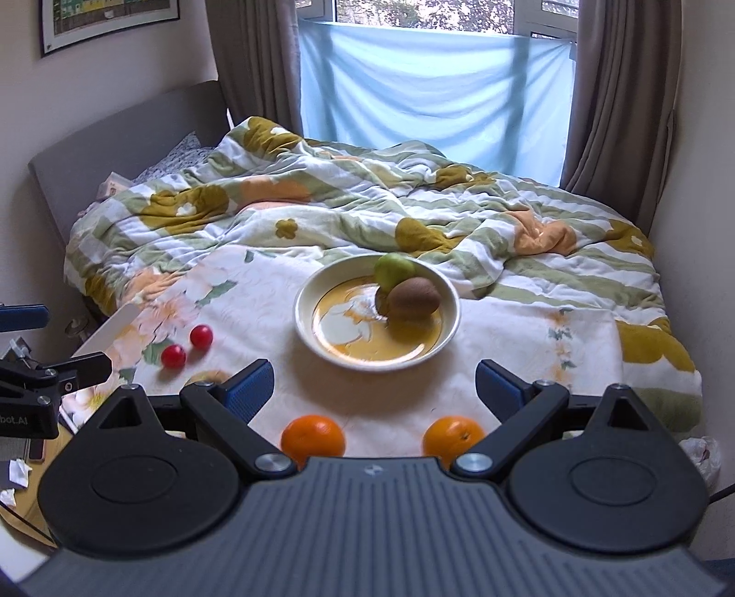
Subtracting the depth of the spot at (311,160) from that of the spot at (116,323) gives -63 cm.
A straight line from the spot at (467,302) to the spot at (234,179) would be 89 cm long.
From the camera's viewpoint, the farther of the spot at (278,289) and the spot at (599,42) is the spot at (599,42).
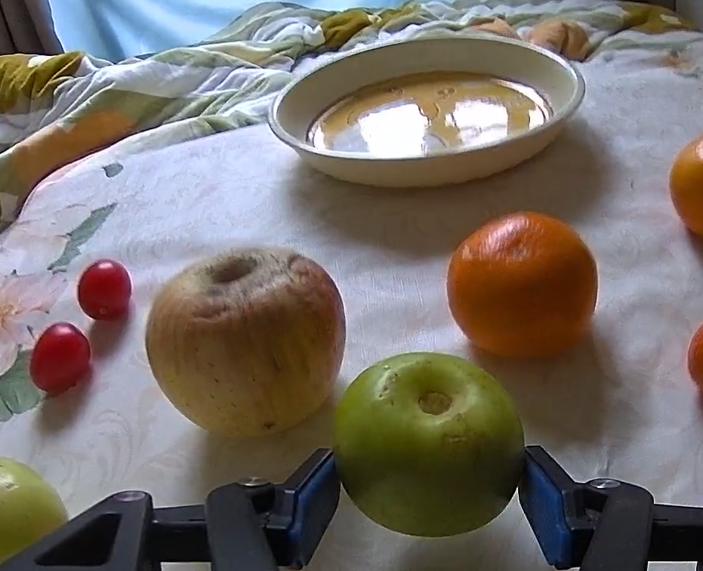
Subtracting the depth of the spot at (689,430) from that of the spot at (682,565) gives -4 cm.
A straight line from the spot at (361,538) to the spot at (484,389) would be 7 cm long.
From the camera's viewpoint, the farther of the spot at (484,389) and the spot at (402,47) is the spot at (402,47).
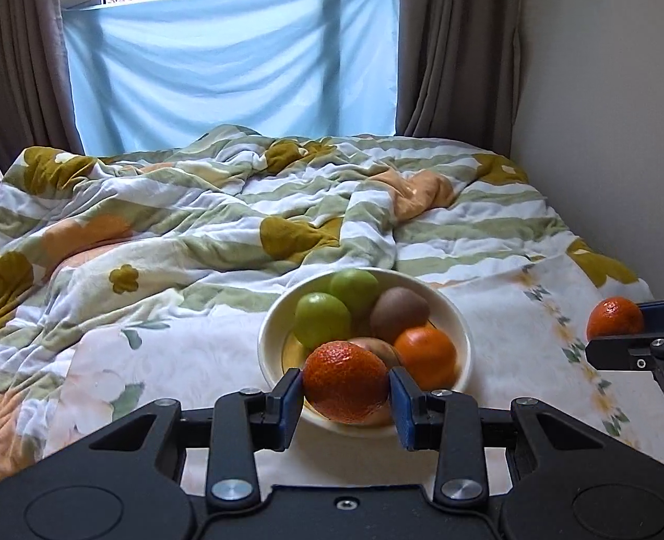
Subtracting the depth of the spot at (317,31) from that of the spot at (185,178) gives -33 cm.
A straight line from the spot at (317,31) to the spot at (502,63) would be 67 cm long.
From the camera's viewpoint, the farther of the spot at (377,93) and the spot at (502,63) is the spot at (377,93).
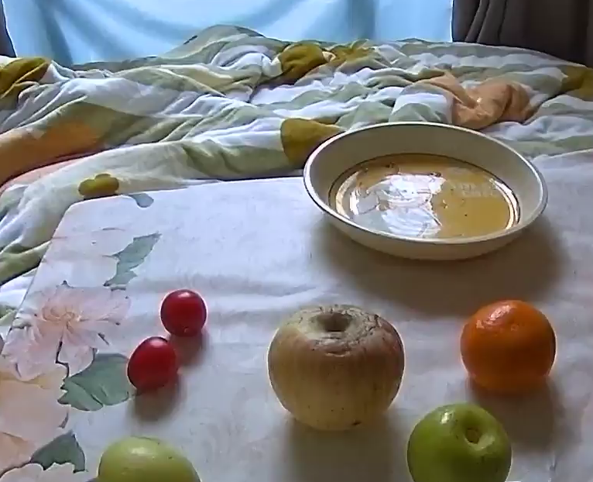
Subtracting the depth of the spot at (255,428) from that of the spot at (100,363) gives 5 cm.
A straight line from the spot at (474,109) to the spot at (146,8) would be 100 cm long.
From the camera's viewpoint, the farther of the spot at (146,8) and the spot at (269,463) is the spot at (146,8).
